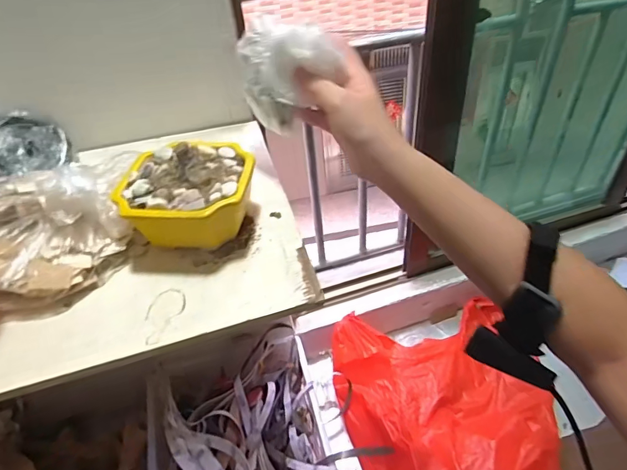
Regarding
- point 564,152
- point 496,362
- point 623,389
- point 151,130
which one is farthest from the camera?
point 564,152

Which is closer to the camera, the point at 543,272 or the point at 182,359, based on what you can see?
the point at 543,272

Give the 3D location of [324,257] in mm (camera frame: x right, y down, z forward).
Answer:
(28, 55, 1033)

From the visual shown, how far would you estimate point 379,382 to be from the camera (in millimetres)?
842

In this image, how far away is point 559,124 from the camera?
38.50 inches

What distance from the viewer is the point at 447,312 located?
1.00 meters

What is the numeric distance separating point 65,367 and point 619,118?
47.43 inches

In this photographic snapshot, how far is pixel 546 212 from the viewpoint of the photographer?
116.8cm

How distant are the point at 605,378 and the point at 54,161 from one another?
1.802 feet

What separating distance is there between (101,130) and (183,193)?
233mm

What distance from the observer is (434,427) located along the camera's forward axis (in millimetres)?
814

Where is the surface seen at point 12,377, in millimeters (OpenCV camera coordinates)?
(-215, 102, 318)

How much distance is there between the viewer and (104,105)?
50.9 centimetres

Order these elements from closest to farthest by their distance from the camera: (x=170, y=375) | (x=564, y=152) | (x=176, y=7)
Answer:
(x=176, y=7) < (x=170, y=375) < (x=564, y=152)

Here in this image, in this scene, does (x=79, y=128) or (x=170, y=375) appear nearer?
(x=79, y=128)

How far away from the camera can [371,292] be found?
39.96 inches

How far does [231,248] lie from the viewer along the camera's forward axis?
393 mm

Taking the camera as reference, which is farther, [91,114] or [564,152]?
[564,152]

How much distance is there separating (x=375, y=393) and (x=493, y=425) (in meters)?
0.25

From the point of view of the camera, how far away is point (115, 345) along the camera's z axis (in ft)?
1.08

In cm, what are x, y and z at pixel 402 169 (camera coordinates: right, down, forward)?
(7.6, -5.6, 35.4)

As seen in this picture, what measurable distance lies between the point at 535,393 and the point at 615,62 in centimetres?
74.4

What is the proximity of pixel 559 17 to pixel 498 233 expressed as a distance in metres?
0.70
